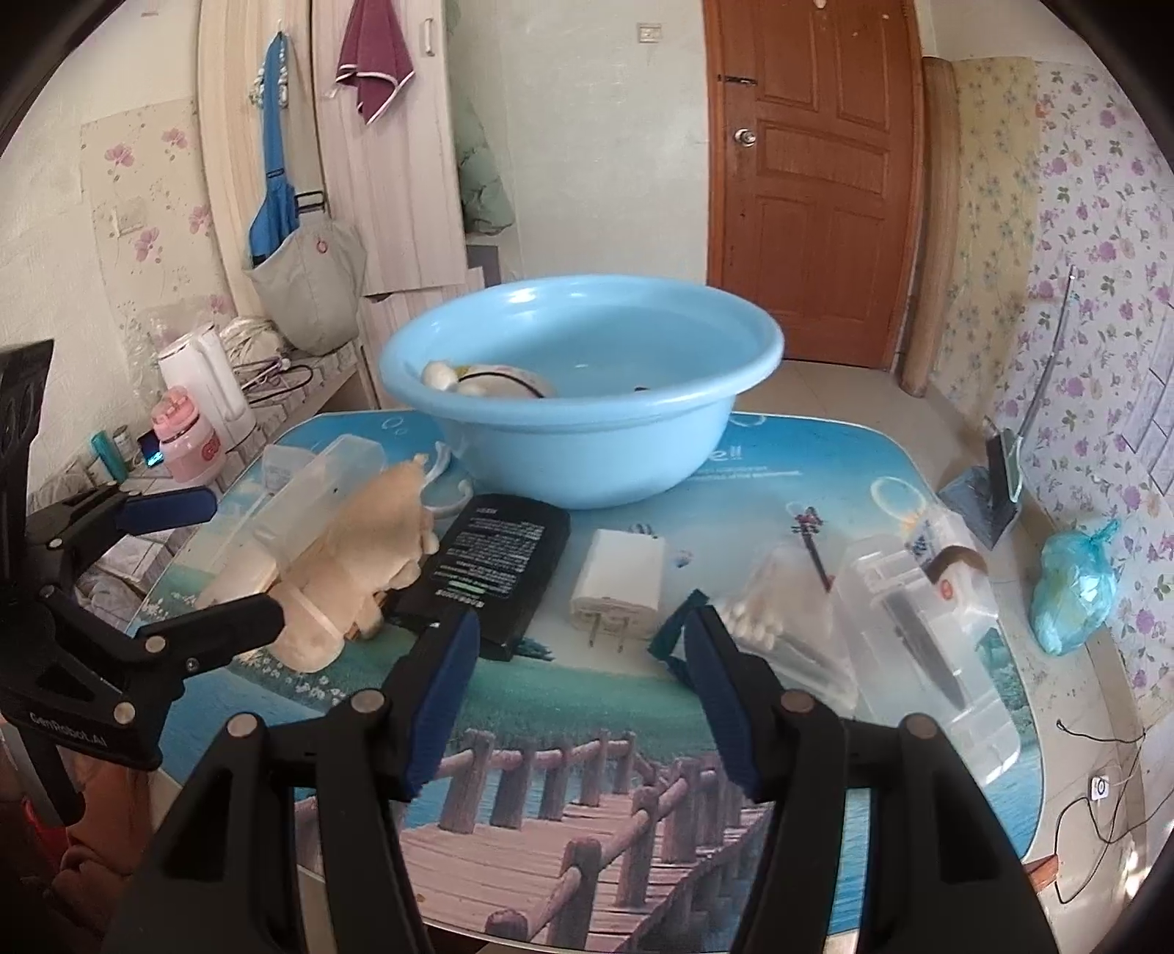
In a depth map where nearer surfaces are rendered brighter, which of the white charger or the kettle would appear brighter?
[a] the white charger [b] the kettle
a
Which side of the kettle, left or right in the image, would need padding to protect it from a sideways knock against the white charger?
[a] left [b] right
b
The kettle would end up on which side, left or right, if the picture were turned through 360°?
[a] left [b] right
a
If a cord tied at the lens exactly reached the kettle, would it be too short for the white charger?
[a] no [b] yes
a
